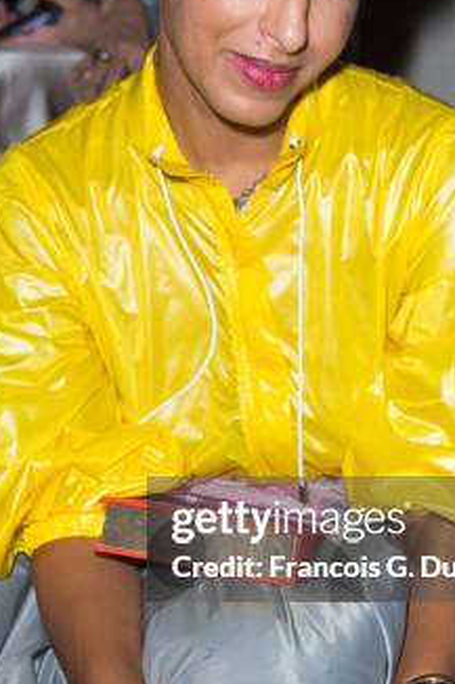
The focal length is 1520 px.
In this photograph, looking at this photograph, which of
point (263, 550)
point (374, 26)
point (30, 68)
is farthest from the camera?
point (374, 26)

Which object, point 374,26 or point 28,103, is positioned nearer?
point 28,103

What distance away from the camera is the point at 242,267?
1190mm

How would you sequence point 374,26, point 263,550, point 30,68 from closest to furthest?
point 263,550, point 30,68, point 374,26

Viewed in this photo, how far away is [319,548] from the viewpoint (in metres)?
1.15

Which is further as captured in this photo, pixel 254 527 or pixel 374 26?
pixel 374 26

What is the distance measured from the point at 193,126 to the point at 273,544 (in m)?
0.34

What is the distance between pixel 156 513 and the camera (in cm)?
113

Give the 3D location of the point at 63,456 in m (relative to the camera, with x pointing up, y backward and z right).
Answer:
(-0.09, -1.16, -0.12)

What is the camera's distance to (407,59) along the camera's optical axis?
243cm

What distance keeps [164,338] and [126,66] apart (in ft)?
2.96

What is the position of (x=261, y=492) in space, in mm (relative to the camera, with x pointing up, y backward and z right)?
(-114, -1152, 25)

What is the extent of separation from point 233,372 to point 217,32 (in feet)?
0.88

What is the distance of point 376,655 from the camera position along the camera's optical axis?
109 centimetres

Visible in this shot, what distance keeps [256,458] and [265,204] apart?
0.21 meters

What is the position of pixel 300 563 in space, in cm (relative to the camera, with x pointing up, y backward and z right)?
(-16, -111, 5)

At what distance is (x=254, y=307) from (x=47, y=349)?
0.16m

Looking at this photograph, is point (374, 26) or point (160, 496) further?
point (374, 26)

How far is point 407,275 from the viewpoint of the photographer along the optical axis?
1.16 m

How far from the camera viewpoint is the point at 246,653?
105 centimetres

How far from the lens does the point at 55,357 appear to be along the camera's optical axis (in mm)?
1175

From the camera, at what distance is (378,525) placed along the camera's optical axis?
1.17 m

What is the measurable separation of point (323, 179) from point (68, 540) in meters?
0.34
